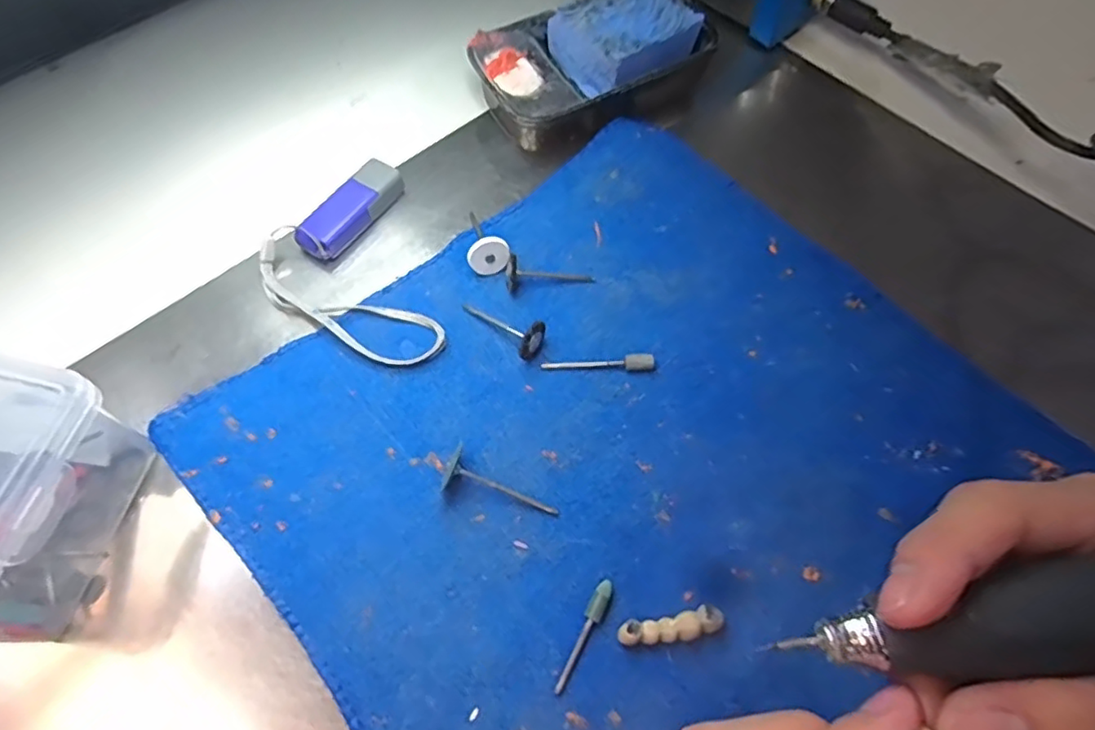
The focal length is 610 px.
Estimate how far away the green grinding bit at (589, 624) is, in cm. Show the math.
Opposite edges: (610, 579), (560, 696)
Real span ≈ 4.6 cm
Span in pixels = sqrt((610 - 560)^2 + (696 - 579)^2) = 127 px
Distance from the camera = focal length * real span / span in pixels = 610 * 4.6 / 127 = 22.1 cm
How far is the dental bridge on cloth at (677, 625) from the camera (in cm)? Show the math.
Opposite edges: (617, 638), (724, 616)
Real span ≈ 3.9 cm
Span in pixels = sqrt((724 - 617)^2 + (638 - 616)^2) = 109 px
Distance from the camera = focal length * real span / span in pixels = 610 * 3.9 / 109 = 21.8 cm
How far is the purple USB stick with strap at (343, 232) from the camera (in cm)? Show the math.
Opposite edges: (364, 164), (421, 364)
Real span ≈ 10.1 cm
Span in pixels = sqrt((421 - 364)^2 + (364 - 164)^2) = 208 px
Distance from the camera = focal length * real span / span in pixels = 610 * 10.1 / 208 = 29.6 cm
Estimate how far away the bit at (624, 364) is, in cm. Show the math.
Opposite edges: (541, 363), (656, 363)
Real span ≈ 5.1 cm
Span in pixels = 656 - 541 = 115 px
Distance from the camera = focal length * real span / span in pixels = 610 * 5.1 / 115 = 27.1 cm
